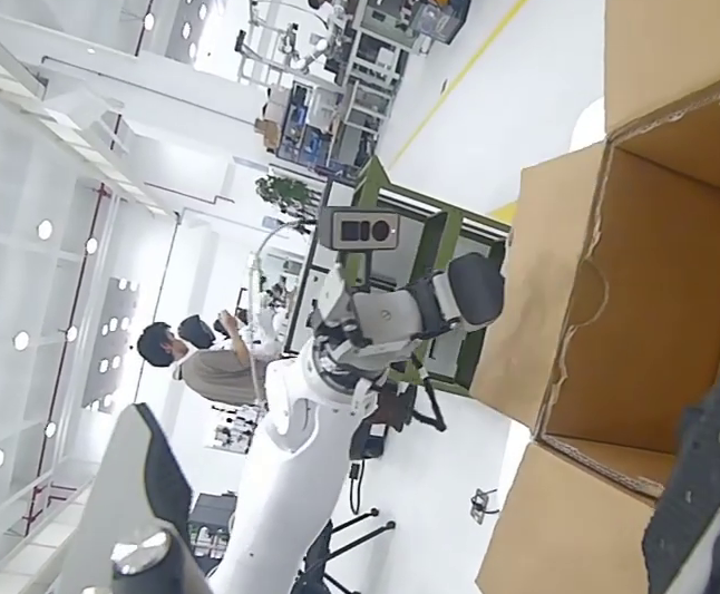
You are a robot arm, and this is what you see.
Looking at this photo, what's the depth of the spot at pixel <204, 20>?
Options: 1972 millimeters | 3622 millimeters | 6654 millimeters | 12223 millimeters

6654 millimeters

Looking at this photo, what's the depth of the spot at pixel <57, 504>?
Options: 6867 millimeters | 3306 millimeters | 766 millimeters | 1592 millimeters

6867 millimeters

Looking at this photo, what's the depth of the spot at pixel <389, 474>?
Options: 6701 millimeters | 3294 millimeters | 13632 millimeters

3294 millimeters

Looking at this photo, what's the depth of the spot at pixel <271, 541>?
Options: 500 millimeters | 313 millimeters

500 millimeters

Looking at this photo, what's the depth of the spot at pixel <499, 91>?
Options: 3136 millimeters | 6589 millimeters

3136 millimeters

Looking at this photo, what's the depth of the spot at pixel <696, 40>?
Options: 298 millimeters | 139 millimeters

298 millimeters

